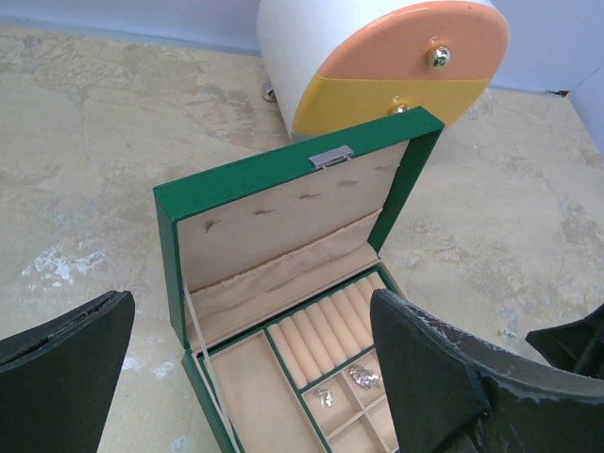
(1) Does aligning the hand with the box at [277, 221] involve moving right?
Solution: yes
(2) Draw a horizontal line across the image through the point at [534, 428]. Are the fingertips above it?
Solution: yes
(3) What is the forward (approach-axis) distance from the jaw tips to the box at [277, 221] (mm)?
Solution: around 136 mm
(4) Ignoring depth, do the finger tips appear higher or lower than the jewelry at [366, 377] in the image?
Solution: higher
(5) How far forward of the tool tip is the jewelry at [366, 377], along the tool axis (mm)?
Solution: around 77 mm
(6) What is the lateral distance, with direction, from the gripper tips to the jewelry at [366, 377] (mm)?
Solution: 100 mm right
